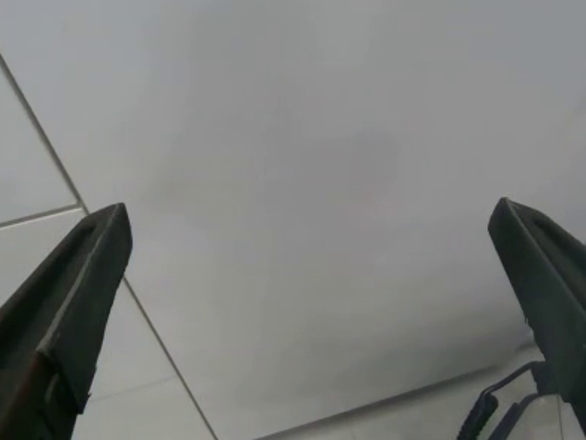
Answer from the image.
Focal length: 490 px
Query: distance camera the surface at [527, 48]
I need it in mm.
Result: 258 millimetres
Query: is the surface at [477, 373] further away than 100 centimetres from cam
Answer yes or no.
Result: no
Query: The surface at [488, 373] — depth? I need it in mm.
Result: 726 millimetres
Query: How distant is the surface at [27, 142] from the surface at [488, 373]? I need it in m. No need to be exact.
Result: 0.70 metres
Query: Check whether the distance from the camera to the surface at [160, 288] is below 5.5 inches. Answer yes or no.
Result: no
